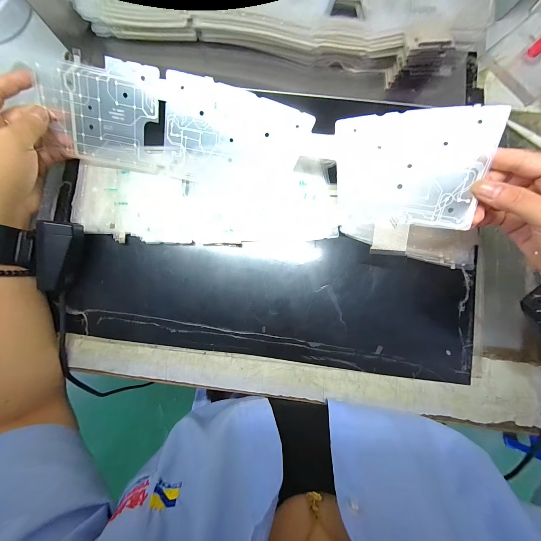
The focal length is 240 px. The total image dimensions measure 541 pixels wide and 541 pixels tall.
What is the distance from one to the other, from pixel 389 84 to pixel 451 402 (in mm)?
377

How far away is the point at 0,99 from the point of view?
0.750ft

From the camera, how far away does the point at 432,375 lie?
0.261 meters

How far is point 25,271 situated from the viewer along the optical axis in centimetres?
23.4

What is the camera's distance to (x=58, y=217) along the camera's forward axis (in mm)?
274

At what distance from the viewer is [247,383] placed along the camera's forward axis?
0.856 feet

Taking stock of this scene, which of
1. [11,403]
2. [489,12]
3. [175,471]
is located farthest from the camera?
[489,12]

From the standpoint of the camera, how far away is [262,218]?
0.271 m

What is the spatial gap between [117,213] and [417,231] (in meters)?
0.345

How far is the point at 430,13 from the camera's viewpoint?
0.840 ft

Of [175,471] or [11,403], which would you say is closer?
[175,471]

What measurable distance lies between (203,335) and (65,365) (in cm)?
15.3

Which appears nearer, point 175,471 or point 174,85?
point 175,471

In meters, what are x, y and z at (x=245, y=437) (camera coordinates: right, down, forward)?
(-0.021, 0.144, 0.203)

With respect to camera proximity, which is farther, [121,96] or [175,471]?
[121,96]

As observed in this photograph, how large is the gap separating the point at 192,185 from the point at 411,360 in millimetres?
319

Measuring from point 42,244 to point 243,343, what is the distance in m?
0.225

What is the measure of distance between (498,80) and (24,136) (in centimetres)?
53.8

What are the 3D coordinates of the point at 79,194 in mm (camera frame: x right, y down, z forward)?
(-224, -89, 277)

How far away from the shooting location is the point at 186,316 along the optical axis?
0.269 metres

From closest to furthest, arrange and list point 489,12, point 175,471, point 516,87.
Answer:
point 175,471 → point 489,12 → point 516,87

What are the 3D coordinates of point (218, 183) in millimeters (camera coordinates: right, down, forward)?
(-59, -100, 271)

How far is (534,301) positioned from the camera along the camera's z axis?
0.191 m
